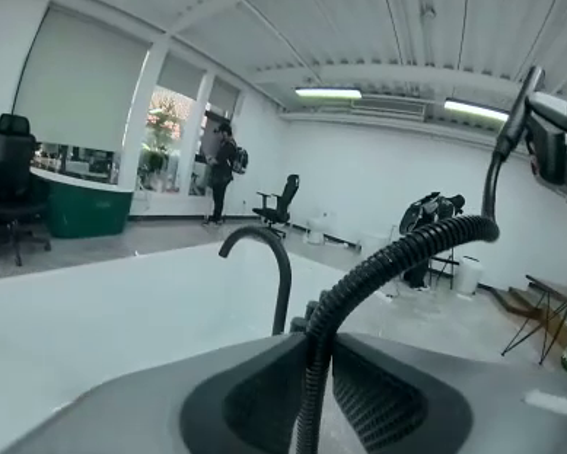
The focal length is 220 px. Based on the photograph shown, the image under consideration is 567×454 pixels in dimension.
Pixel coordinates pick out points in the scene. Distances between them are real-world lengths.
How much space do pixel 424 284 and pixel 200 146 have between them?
4.193m

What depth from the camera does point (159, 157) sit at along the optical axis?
122.75 inches

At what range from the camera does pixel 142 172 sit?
2.969 metres

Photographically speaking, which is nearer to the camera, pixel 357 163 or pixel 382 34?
pixel 382 34

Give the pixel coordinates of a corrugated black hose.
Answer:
(349, 291)

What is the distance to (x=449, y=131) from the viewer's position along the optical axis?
2.790 metres

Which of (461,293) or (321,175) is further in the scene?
(321,175)

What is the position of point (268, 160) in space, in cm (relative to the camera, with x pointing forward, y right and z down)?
(475.9, -33.7, -146.7)

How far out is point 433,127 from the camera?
2.917 meters

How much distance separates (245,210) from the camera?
4644mm

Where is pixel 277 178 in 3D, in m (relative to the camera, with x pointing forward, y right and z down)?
(4.961, -0.143, -1.118)

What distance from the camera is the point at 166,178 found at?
3301 millimetres

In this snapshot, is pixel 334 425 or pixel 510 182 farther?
pixel 510 182

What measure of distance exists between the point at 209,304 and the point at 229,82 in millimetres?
3878

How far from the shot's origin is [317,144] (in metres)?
4.380

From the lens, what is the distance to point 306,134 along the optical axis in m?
4.487

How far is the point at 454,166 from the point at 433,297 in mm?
2323

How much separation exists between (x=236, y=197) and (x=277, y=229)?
1043mm
